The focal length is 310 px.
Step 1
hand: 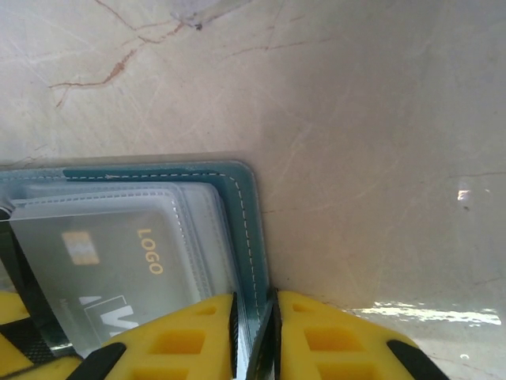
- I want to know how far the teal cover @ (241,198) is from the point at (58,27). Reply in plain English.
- A string stretched from the teal cover @ (241,198) to the point at (58,27) would measure 61 millimetres.
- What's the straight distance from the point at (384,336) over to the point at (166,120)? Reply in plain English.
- distance from the point at (384,336) to the point at (166,120) is roughly 70 millimetres
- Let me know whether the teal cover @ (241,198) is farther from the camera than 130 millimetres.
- no
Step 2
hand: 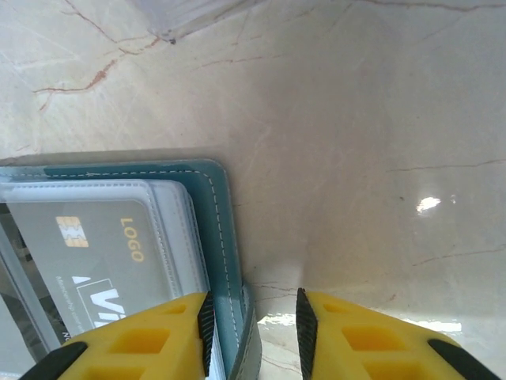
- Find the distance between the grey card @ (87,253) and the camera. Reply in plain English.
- In this image, the depth of the grey card @ (87,253) is roughly 99 millimetres.
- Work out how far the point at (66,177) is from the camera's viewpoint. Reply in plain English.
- The scene depth at the point at (66,177) is 96 millimetres.
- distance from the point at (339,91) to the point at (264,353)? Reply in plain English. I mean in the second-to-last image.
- The straight-line distance between the point at (339,91) and the point at (264,353) is 63 millimetres.
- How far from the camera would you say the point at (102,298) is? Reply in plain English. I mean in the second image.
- The picture puts the point at (102,298) at a depth of 106 millimetres.
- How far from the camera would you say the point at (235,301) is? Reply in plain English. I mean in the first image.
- Measured from the camera, the point at (235,301) is 86 millimetres away.
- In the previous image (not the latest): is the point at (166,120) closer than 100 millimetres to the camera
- yes
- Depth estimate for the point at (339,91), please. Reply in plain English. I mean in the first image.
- The distance between the camera and the point at (339,91) comes out to 64 millimetres.
